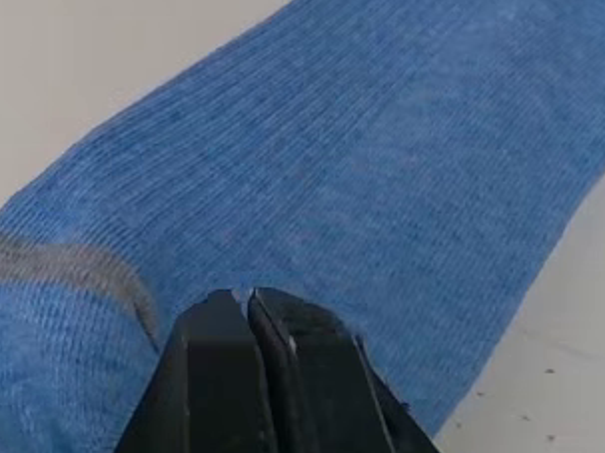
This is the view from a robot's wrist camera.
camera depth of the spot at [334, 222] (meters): 0.134
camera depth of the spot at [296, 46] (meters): 0.158
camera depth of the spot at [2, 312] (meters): 0.098
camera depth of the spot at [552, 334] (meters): 0.137
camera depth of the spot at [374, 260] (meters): 0.131
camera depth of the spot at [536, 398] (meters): 0.131
